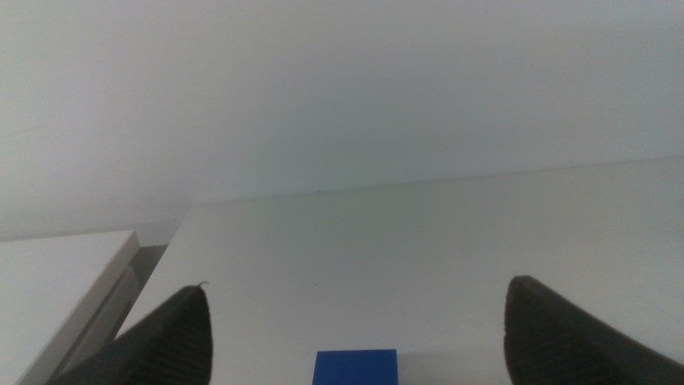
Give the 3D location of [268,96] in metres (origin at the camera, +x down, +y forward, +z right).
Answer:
(-0.117, 0.589, -0.088)

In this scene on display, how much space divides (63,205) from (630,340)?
0.707m

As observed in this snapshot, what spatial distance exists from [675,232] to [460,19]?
1.037 feet

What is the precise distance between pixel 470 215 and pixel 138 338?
0.501m

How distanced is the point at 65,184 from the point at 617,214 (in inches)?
26.36

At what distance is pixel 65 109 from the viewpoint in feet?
1.949

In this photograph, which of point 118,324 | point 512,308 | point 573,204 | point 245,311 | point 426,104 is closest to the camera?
point 512,308

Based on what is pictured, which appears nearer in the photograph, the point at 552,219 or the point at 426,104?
the point at 552,219

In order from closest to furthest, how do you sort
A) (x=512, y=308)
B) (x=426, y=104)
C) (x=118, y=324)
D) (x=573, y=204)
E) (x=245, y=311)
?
(x=512, y=308), (x=245, y=311), (x=118, y=324), (x=573, y=204), (x=426, y=104)

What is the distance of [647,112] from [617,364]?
63.8 cm

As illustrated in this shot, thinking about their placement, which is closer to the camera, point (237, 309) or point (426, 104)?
point (237, 309)

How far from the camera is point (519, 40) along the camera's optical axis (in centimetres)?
56.4

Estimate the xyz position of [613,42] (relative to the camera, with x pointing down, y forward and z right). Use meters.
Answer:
(-0.175, 0.567, 0.318)

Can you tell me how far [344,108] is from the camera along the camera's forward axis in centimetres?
59.6

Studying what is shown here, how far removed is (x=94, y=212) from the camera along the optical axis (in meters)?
0.658

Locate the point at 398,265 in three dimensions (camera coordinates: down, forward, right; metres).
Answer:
(0.072, 0.479, 0.056)

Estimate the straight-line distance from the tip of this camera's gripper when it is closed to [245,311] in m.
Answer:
0.342

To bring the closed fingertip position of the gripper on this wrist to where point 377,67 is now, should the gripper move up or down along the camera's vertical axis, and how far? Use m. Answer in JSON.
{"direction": "up", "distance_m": 0.179}

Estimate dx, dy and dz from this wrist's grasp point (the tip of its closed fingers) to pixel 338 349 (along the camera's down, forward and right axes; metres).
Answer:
(0.093, 0.266, -0.007)

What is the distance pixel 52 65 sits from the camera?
0.570m

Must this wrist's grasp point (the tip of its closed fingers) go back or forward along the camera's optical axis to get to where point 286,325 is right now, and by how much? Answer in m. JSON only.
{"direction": "forward", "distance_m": 0.297}

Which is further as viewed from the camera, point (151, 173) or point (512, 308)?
point (151, 173)

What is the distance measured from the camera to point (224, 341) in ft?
1.337

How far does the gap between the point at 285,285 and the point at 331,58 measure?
0.270 m

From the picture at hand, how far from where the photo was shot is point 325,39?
0.561 metres

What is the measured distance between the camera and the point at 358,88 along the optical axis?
23.07 inches

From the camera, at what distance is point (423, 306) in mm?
421
